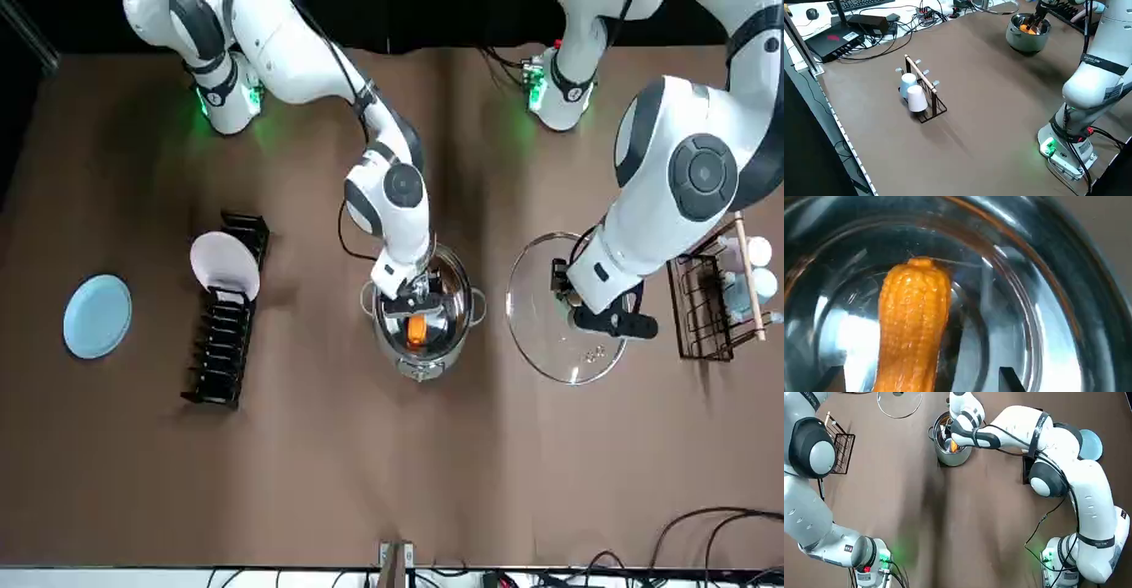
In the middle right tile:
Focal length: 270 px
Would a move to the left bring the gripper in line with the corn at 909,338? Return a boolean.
True
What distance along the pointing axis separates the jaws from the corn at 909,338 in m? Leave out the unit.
0.019
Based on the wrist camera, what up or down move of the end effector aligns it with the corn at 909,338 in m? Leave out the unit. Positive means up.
0.012
